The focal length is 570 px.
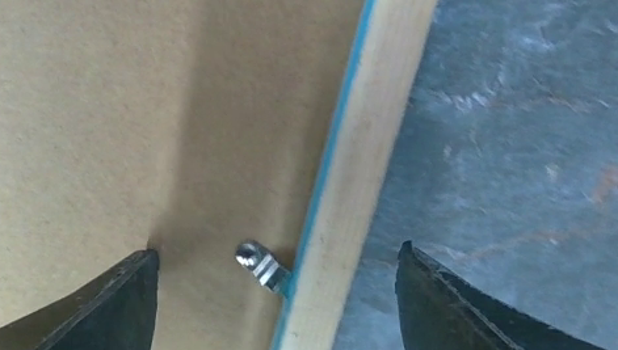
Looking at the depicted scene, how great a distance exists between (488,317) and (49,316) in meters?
0.074

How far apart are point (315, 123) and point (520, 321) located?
0.257 feet

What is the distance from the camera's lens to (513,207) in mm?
171

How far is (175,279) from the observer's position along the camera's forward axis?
0.163 m

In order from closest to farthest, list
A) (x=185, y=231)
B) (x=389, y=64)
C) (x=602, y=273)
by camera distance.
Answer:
(x=389, y=64) < (x=185, y=231) < (x=602, y=273)

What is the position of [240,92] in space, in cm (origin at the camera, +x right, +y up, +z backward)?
(-1.8, 2.2, -15.0)

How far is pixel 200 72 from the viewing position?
0.482ft

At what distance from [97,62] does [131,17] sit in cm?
1.4

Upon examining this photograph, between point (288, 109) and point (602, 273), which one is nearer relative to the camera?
point (288, 109)

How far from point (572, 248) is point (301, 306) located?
8.8 cm

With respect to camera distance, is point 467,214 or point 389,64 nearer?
point 389,64

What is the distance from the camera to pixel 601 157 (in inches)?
6.67

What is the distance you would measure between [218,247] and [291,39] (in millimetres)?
62

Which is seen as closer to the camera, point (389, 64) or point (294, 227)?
point (389, 64)

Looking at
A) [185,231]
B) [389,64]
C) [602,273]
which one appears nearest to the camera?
[389,64]

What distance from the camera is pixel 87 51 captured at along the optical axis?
142 millimetres

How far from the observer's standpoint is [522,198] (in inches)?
6.70

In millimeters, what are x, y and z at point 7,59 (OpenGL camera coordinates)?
(-76, 29, -140)

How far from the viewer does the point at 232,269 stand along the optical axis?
165 millimetres

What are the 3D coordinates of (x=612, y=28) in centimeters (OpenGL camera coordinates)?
(8.2, 4.0, -15.8)

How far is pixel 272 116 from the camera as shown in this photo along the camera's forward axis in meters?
0.153

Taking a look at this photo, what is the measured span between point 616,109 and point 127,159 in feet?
0.452

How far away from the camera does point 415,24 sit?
0.138 meters
